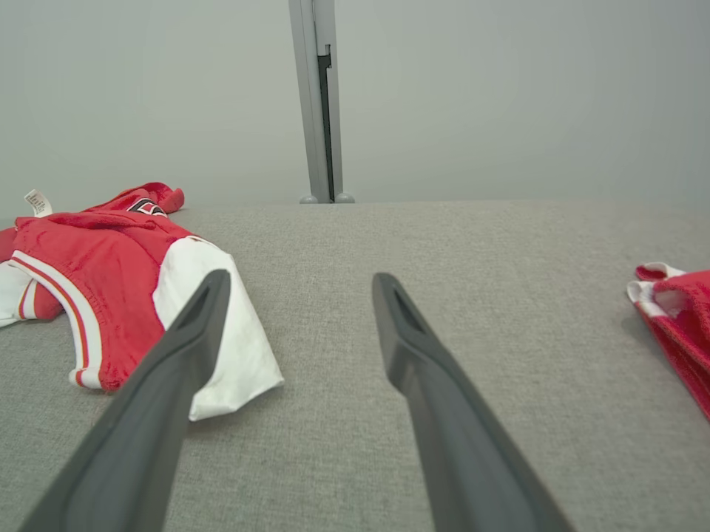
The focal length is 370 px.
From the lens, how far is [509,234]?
33.5 cm

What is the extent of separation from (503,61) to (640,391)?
20.93 inches

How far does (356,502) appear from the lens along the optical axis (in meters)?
0.16

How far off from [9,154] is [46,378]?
824mm

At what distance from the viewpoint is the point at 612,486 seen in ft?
0.54

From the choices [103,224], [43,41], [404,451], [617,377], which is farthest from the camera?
[43,41]

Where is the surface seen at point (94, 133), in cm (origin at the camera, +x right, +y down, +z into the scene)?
(-52.4, -27.0, 65.9)

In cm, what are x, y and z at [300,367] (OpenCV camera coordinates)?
(-3.2, 6.0, 21.2)

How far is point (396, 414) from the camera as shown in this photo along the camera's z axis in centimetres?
18.9

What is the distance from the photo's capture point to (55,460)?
0.17m

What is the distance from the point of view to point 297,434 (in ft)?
0.59

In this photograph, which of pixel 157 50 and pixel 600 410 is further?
pixel 157 50

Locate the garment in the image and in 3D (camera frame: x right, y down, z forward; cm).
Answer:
(108, 273), at (-18.7, 0.6, 25.3)

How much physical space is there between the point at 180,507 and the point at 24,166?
93.1 cm

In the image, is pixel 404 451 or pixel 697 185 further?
pixel 697 185

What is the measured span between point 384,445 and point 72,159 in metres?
0.87

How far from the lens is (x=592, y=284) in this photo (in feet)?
0.90

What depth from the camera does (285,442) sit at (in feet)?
0.58
